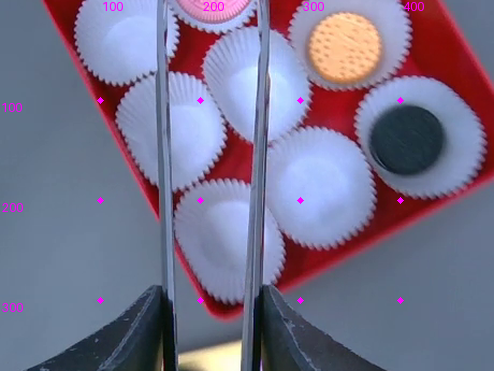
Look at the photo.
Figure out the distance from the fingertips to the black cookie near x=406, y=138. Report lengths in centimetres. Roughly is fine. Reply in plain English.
The black cookie near x=406, y=138 lies roughly 19 cm from the fingertips.
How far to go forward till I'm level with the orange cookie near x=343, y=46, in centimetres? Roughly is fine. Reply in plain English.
The fingertips would come level with the orange cookie near x=343, y=46 after a forward move of 20 cm.
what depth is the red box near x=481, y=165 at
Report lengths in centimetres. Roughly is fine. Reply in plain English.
Along the camera's viewing axis, the red box near x=481, y=165 is 26 cm out.
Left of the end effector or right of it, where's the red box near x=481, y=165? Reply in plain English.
For alignment with the red box near x=481, y=165, the direction of travel is right.
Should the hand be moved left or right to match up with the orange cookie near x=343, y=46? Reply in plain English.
Relative to the end effector, the orange cookie near x=343, y=46 falls on the right.
